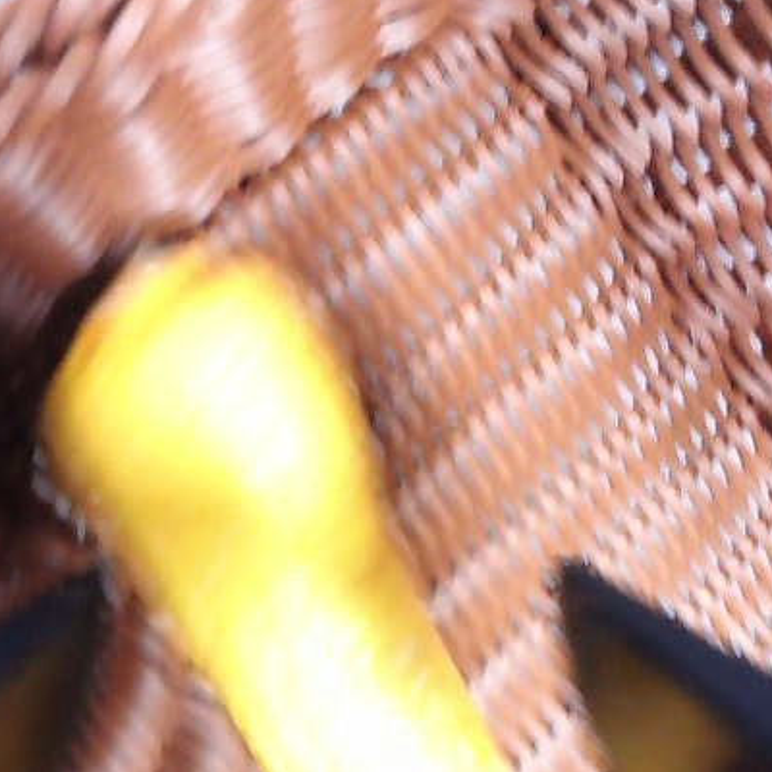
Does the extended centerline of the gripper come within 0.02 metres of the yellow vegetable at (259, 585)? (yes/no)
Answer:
no
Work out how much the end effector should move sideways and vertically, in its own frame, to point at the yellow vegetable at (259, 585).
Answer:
Go 0.018 metres left and 0.041 metres down.
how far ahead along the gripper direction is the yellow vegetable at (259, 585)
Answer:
Around 0.067 metres forward.
